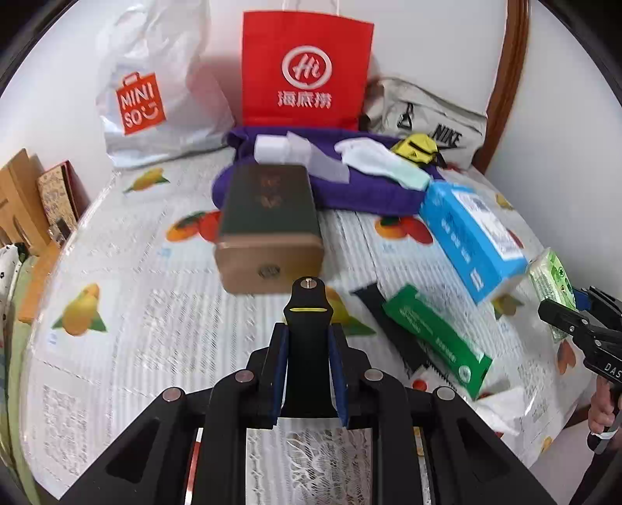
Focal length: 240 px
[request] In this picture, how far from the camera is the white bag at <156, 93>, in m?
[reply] Approx. 0.225 m.
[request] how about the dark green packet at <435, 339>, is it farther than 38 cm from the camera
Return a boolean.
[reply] False
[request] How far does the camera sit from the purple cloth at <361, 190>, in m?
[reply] Approx. 0.268 m.
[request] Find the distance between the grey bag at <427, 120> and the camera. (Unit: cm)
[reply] Approx. 38.3 cm.
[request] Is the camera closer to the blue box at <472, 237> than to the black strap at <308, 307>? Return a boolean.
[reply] False
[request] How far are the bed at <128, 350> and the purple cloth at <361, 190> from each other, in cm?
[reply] Approx. 29.4 cm.
